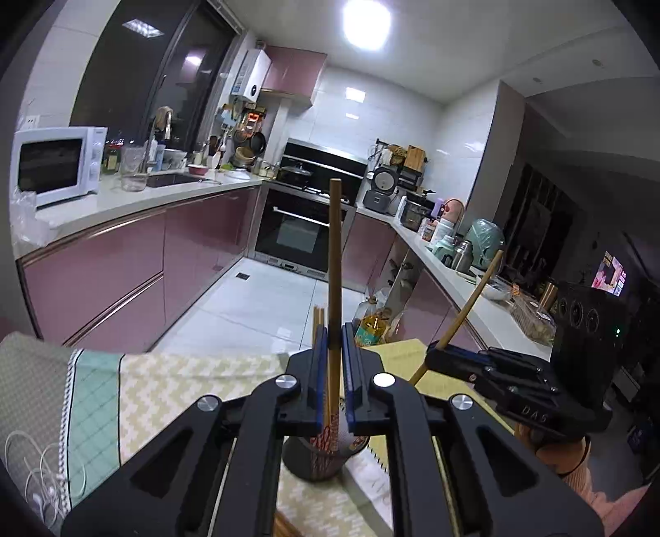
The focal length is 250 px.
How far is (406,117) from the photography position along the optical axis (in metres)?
2.42

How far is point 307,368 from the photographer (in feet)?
0.30

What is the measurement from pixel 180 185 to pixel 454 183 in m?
1.92

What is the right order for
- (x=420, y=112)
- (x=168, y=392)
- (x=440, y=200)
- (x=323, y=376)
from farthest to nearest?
(x=420, y=112)
(x=440, y=200)
(x=168, y=392)
(x=323, y=376)

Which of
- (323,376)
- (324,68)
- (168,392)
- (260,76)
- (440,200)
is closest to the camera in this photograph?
(323,376)

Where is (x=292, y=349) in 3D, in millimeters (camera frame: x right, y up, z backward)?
(-247, -510, -1503)

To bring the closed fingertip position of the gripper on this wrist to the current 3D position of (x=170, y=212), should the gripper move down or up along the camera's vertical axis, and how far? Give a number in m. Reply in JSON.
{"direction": "up", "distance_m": 0.278}

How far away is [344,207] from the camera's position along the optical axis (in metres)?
2.24

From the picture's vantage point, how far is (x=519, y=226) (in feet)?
9.22

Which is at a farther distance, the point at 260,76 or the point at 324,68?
the point at 324,68

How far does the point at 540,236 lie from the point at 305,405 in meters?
4.10

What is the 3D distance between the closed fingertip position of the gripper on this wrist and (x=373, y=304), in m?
1.64

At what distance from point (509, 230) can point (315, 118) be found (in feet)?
9.48

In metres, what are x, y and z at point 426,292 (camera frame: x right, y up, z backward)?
(0.467, -0.125, -1.196)

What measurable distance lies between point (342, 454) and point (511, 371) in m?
0.18

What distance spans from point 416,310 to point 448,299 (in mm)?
341

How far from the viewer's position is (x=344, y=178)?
2.54m

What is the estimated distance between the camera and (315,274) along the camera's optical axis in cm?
249.9

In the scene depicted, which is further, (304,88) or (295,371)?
(304,88)

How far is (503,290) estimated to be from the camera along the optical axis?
87.9cm

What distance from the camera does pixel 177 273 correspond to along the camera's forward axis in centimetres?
118.4

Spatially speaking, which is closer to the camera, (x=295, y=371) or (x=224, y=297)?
(x=295, y=371)

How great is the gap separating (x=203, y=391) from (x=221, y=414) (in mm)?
320

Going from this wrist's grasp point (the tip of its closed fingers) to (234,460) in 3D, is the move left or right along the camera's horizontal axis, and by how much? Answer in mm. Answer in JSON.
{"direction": "left", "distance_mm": 24}

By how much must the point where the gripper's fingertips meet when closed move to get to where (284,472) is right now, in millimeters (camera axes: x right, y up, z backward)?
(-60, -225, -109)

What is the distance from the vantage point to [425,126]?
2.45 m

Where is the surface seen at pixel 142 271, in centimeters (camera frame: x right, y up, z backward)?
(-79.7, -1.8, -85.0)
